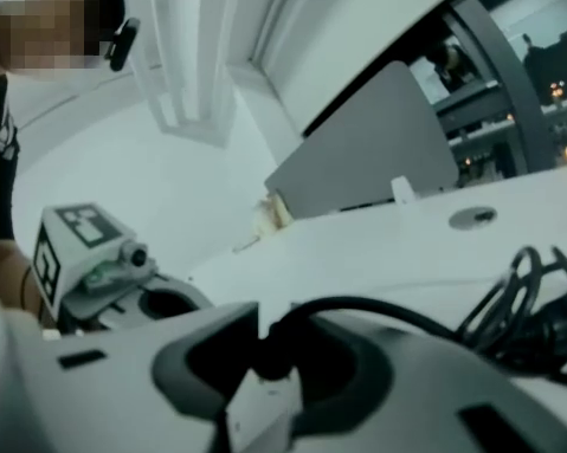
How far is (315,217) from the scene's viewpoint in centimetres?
69.4

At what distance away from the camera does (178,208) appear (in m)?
1.43

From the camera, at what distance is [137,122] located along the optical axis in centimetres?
131.0

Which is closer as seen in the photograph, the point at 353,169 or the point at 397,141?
the point at 397,141

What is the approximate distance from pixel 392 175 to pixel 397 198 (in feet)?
0.16

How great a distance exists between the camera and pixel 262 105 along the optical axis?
2.952ft

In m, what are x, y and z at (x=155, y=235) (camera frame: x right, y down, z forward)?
(-1.112, 0.093, 1.341)

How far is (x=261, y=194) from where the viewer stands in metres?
1.37

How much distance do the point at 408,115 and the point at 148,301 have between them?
44.4 centimetres

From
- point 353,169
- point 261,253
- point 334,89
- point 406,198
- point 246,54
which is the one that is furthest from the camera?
point 246,54

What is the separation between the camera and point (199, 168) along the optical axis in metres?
1.52

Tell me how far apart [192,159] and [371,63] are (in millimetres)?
1582

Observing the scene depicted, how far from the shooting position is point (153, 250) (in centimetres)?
132.6

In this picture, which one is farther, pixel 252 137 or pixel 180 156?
pixel 180 156

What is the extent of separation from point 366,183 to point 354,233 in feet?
0.49

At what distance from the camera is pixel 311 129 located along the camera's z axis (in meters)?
0.93

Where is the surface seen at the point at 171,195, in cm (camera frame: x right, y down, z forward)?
(-100.8, -27.1, 141.1)
